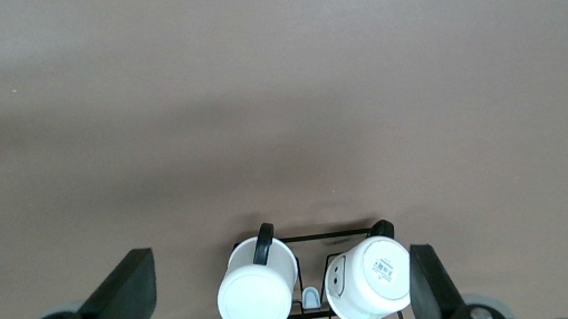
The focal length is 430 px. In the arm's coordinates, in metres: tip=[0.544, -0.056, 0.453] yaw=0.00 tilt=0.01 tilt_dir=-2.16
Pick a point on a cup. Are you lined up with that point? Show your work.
Cup: at (256, 290)
Where the gripper would land: (303, 98)
Error right in the image ≈ -0.056 m
Error up in the image ≈ -0.204 m
Image right, in the arm's axes = (cos(yaw), sin(yaw)) = (cos(0.00), sin(0.00)) = (1.000, 0.000)
Image up, in the arm's axes = (-sin(yaw), cos(yaw)) = (0.000, 1.000)
Move = error right × image right + error up × image up = -0.056 × (1.000, 0.000) + (-0.204) × (0.000, 1.000) = (-0.056, -0.204) m
Goal = tip + move = (0.544, -0.056) + (-0.056, -0.204) = (0.488, -0.260) m
Distance to move = √((-0.056)² + (-0.204)²) = 0.212 m
Lined up (within 0.02 m)? 0.212 ≥ 0.02, so no
